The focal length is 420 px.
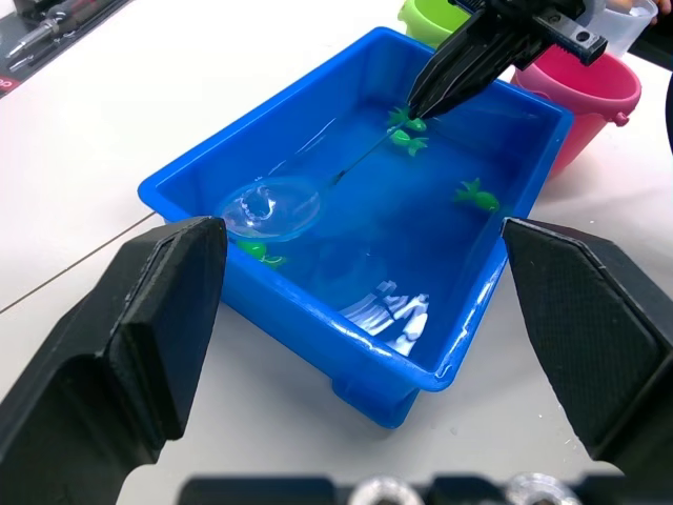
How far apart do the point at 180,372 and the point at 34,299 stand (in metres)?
0.25

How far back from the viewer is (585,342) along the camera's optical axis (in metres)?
0.07

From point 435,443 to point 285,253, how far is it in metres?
0.15

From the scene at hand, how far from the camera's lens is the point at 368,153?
1.167 ft

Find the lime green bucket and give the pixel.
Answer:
(436,16)

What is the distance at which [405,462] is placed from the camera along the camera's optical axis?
0.736ft

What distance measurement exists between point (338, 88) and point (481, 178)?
0.14 m

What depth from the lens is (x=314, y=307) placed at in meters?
0.20

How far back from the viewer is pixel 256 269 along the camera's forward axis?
20.6cm

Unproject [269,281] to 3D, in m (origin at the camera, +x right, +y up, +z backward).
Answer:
(-0.031, -0.015, -0.203)

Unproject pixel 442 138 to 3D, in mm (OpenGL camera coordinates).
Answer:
(99, 102, -379)

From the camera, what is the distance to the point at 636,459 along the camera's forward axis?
0.200 feet

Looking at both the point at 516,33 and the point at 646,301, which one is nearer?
the point at 646,301

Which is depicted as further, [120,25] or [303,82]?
[120,25]

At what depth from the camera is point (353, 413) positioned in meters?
0.24

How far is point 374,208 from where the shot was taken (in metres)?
0.32

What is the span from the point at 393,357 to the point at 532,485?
13.1 centimetres

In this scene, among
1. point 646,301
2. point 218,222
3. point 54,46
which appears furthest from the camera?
point 54,46
